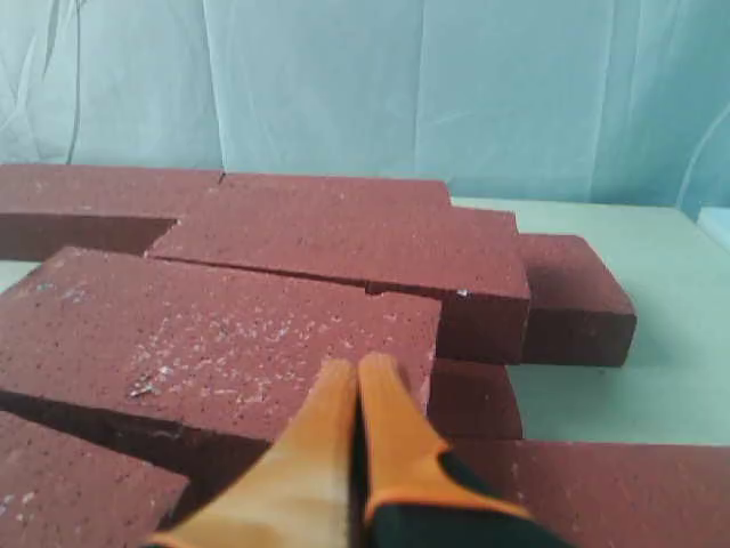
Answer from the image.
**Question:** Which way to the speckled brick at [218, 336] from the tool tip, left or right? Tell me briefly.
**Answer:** The speckled brick at [218, 336] lies to the gripper's left.

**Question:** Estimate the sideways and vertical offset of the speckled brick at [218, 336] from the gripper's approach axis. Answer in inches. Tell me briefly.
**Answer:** Shift 2.8 inches to the left and 2.7 inches down.

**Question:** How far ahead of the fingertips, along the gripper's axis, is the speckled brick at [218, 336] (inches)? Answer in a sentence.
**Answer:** The forward offset of the speckled brick at [218, 336] from the gripper's fingertips along the approach axis is 5.9 inches.

